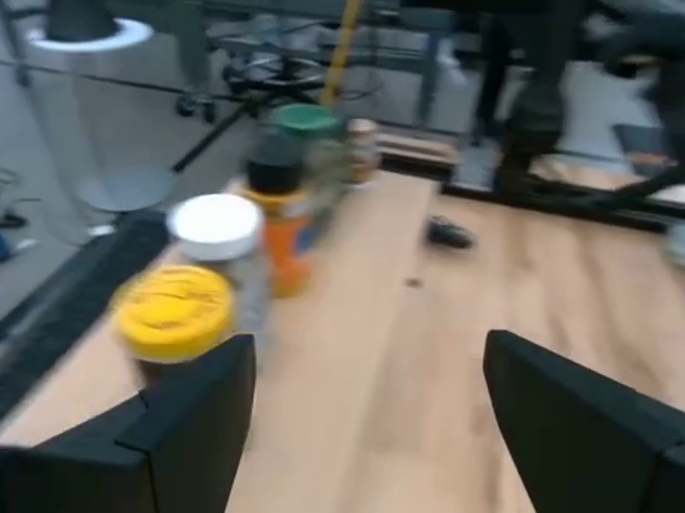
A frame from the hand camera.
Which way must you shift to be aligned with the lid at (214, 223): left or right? Left.
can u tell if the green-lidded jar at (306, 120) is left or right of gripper Left.
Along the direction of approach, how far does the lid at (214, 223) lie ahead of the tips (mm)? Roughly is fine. 153 mm.
